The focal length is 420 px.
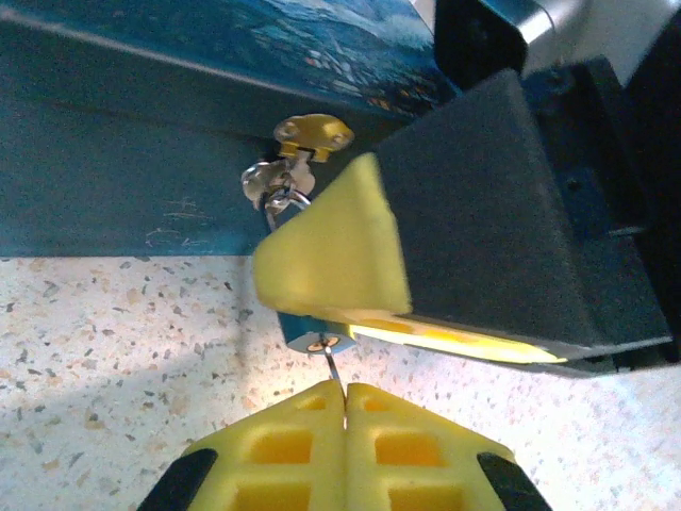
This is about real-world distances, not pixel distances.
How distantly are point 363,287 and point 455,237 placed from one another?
0.020m

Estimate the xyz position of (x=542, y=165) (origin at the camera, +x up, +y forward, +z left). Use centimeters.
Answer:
(1.7, 7.8, -3.8)

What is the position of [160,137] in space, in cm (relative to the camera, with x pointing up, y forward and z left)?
(2.6, 9.1, 4.0)

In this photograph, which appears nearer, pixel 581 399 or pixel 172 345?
pixel 172 345

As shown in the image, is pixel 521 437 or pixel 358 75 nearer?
pixel 358 75

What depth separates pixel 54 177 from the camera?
0.092m

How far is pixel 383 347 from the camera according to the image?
16.7cm

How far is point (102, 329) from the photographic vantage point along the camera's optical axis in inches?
4.57

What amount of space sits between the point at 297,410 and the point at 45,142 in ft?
0.240

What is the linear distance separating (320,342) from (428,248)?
0.124 feet

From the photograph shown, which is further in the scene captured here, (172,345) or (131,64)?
(172,345)

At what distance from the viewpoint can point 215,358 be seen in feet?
0.422

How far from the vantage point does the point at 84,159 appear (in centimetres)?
9.0

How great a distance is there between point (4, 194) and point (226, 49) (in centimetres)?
6.0

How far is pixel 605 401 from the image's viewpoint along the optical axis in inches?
9.00

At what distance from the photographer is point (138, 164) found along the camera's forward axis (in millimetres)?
96

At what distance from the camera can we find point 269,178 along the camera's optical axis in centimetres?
11.2
